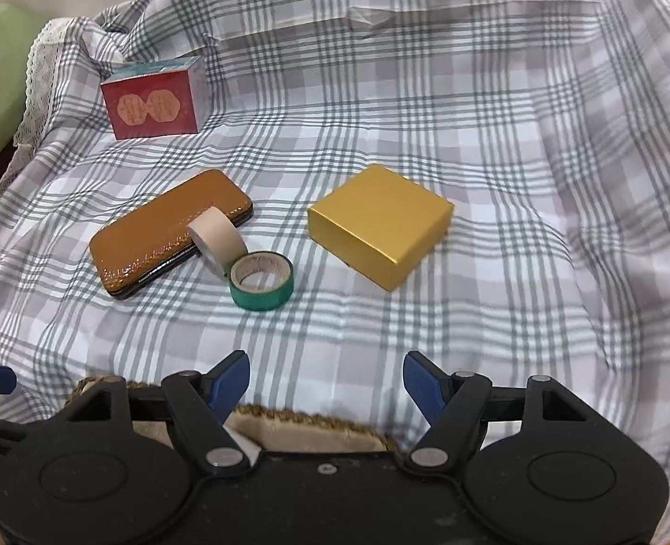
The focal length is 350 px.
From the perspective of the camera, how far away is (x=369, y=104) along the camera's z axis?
1.326ft

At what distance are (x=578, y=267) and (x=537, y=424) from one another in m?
0.26

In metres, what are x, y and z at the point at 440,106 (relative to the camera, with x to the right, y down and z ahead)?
(0.127, -0.199, 0.377)

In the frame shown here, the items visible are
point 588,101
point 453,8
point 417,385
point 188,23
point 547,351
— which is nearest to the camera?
point 417,385

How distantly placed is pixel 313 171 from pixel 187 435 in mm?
320

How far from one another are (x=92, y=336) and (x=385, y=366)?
0.22 metres

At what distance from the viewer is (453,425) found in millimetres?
68

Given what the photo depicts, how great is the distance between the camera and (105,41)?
0.36 metres

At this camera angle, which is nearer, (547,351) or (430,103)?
(547,351)

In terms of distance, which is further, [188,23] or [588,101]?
[188,23]

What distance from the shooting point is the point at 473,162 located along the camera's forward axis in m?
0.36

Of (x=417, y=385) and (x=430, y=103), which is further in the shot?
(x=430, y=103)

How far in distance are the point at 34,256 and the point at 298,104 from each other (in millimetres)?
374

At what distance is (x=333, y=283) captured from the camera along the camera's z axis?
0.26m

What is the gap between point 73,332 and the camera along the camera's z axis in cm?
22.6

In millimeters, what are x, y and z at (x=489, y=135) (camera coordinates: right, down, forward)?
(178, -157, 355)

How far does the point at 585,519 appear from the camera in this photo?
33mm

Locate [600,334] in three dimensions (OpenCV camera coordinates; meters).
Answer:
(0.208, 0.048, 0.214)

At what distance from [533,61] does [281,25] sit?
30.8cm

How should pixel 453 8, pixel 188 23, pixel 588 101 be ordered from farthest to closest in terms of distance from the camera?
pixel 188 23, pixel 453 8, pixel 588 101

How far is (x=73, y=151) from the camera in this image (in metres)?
0.38

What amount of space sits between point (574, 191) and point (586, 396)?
204 mm

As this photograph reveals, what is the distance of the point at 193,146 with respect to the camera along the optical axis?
1.285ft
